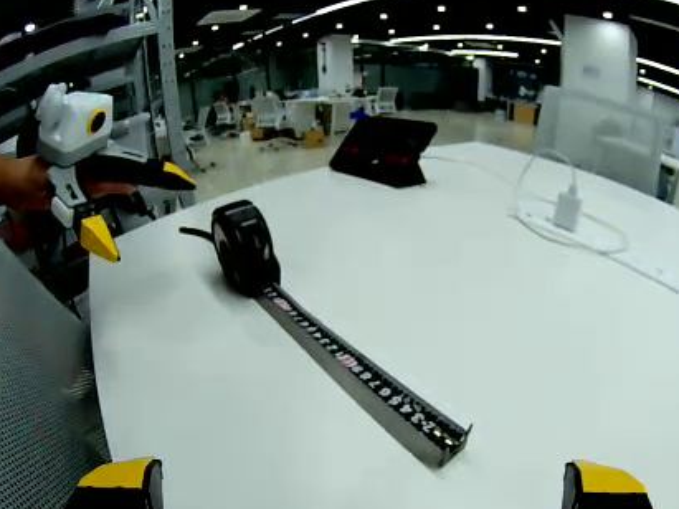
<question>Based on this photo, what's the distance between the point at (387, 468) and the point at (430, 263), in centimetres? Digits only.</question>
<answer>24.5</answer>
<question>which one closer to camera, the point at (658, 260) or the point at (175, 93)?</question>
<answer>point at (658, 260)</answer>
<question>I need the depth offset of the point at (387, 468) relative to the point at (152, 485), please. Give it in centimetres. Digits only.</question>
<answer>9.5</answer>
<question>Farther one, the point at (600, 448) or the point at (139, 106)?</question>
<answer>point at (139, 106)</answer>
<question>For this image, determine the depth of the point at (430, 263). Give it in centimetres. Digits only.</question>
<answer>37.9</answer>
